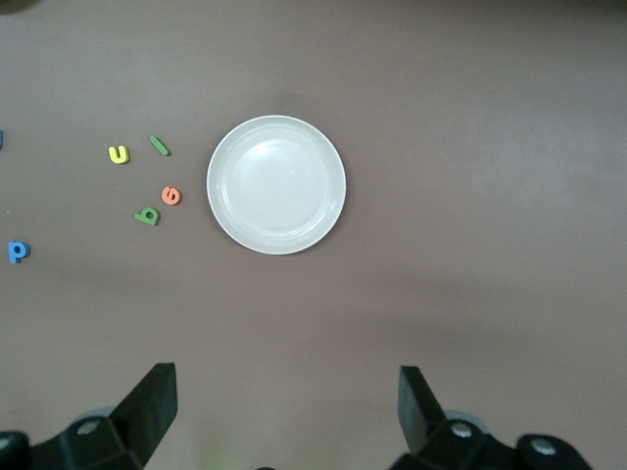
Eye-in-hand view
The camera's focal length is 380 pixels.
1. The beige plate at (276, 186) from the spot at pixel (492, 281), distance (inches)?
About 14 in.
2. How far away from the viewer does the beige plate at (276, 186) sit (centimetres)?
56 cm from the camera.
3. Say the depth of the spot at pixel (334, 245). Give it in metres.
That's 0.58 m.
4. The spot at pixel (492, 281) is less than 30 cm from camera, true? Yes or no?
no
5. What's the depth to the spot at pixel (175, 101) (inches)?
21 in from the camera.
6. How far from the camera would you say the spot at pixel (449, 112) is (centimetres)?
It's roughly 55 cm from the lens.
